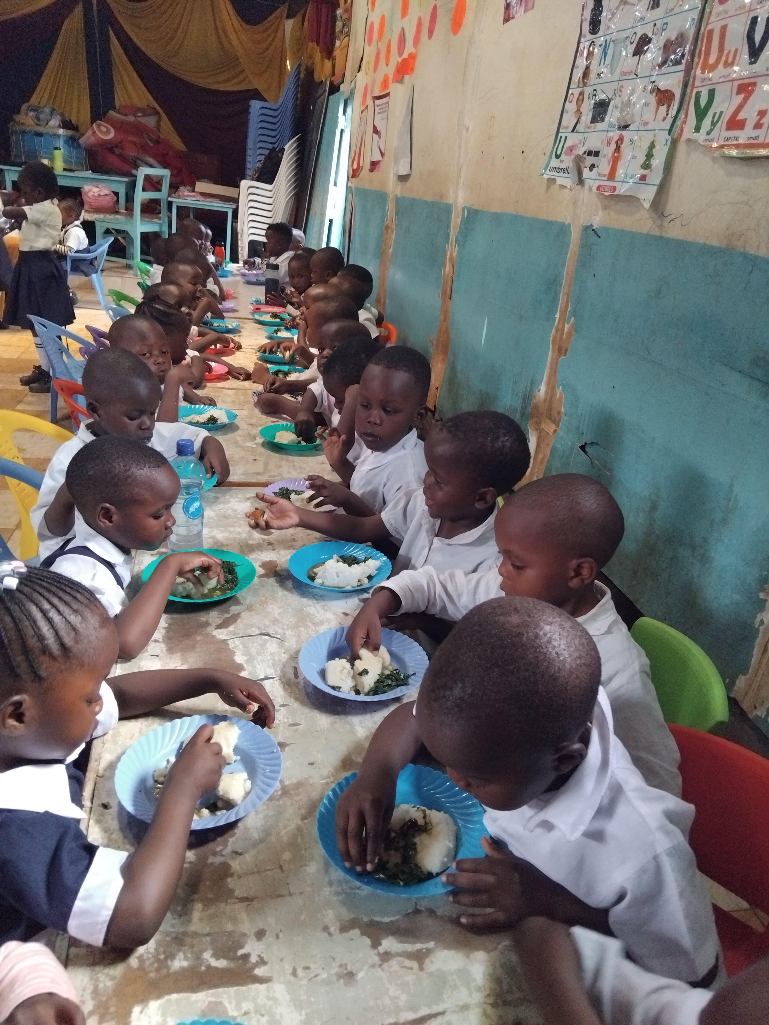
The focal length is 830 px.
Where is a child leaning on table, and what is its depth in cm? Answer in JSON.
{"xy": [542, 794], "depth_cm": 90.2}
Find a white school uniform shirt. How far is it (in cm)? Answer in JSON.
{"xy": [610, 649], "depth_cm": 115.5}
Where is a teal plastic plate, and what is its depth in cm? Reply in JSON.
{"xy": [221, 554], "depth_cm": 155.4}
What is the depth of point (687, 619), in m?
1.438
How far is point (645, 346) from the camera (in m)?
1.560
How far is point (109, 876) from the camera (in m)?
0.842
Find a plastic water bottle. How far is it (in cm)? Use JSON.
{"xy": [188, 498], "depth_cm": 159.9}
